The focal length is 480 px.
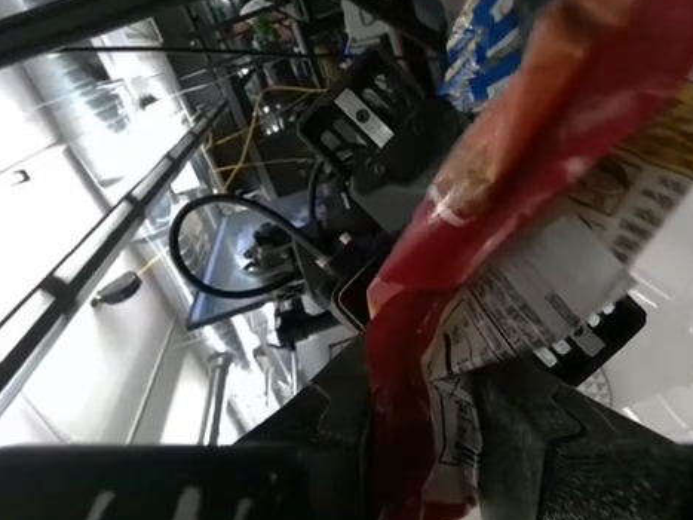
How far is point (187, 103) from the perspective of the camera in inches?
191.33

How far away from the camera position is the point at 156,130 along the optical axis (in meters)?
4.771

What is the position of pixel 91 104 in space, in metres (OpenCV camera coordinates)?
(-2.255, -1.377, 4.425)

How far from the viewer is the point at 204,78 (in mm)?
4789

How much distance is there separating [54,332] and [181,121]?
248.6 centimetres

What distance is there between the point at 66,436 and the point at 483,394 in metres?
3.840

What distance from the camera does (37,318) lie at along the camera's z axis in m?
3.204

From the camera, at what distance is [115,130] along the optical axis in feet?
14.953

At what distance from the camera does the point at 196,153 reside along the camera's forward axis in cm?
489.4

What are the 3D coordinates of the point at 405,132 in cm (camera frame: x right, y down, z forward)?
(2.8, -5.8, 21.9)

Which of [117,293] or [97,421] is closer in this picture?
[97,421]

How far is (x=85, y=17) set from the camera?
579 millimetres

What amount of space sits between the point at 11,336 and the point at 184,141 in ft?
7.917

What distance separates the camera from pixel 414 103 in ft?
0.757

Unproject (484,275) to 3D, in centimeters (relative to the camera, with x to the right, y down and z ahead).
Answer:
(2.4, 0.3, 8.2)

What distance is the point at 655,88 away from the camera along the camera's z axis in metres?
0.059

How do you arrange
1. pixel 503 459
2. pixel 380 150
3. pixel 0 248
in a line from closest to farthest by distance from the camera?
pixel 503 459
pixel 380 150
pixel 0 248

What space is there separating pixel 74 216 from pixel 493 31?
14.233 ft

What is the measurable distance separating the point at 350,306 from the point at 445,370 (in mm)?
168

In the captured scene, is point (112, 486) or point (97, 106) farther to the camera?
point (97, 106)

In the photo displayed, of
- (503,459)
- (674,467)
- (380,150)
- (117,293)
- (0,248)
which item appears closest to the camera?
(674,467)

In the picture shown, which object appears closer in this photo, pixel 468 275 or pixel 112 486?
pixel 112 486

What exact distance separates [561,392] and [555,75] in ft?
0.147
